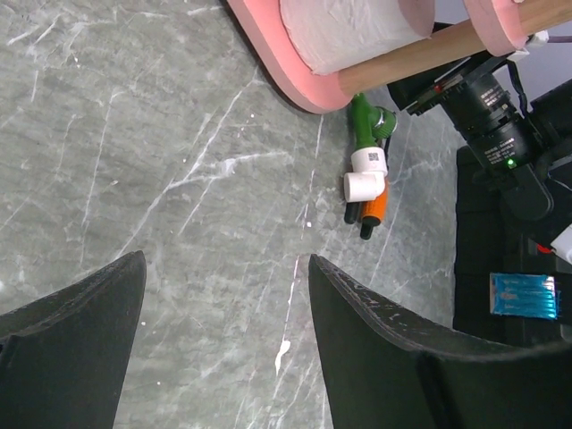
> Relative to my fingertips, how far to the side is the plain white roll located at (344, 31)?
9.3 cm right.
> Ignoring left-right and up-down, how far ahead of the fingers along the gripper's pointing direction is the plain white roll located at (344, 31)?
25.6 cm.
